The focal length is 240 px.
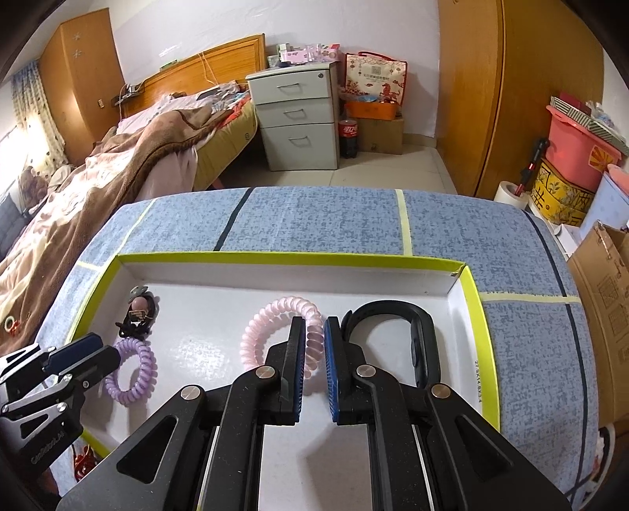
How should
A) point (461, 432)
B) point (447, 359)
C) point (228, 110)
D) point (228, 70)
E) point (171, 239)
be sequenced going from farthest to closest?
point (228, 70) → point (228, 110) → point (171, 239) → point (447, 359) → point (461, 432)

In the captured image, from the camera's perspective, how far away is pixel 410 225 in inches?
7.29

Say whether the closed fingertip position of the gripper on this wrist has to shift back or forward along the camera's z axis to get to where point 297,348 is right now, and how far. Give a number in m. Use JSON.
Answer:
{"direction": "back", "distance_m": 0.039}

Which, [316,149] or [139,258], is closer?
[139,258]

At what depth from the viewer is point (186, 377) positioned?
125mm

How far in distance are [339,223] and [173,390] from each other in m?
0.174

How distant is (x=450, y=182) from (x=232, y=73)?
144.7cm

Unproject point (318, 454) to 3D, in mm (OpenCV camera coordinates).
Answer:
(3, 96, 94)

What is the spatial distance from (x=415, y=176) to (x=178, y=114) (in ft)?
3.947

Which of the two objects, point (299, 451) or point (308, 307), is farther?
point (308, 307)

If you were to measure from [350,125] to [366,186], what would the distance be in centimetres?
37.1

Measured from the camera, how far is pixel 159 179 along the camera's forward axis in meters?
0.552

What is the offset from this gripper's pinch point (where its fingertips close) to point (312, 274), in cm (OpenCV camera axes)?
(-0.1, -3.0, 1.6)

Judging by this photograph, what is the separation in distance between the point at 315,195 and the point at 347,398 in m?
0.191

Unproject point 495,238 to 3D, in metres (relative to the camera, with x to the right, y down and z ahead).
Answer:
(0.160, -0.023, 0.166)

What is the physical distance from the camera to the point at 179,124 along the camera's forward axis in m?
0.754

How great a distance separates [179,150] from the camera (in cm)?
65.7

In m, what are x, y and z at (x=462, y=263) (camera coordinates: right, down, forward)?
(0.086, 0.000, 0.121)

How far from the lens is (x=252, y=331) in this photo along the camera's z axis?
136 mm

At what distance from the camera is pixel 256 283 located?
0.519ft

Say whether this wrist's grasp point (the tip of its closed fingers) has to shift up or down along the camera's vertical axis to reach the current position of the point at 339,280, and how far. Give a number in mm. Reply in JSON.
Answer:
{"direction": "up", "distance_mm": 27}

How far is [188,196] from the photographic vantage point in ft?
0.860

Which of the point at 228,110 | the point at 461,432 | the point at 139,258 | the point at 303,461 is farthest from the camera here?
the point at 228,110

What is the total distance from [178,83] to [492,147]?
1.910 metres

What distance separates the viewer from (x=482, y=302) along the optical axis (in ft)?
0.440

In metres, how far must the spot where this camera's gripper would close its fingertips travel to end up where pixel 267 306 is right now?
0.034
